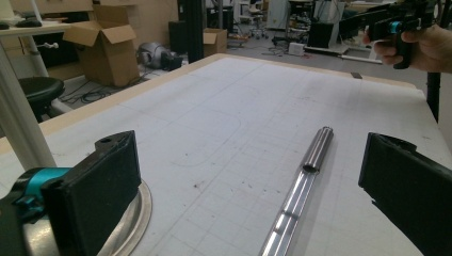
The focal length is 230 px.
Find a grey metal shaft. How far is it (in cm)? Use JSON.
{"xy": [291, 219], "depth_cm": 21.8}
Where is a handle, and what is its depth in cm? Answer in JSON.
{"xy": [404, 47], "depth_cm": 39.2}
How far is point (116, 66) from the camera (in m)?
2.037
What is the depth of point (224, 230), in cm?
20.6
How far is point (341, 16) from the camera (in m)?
3.228
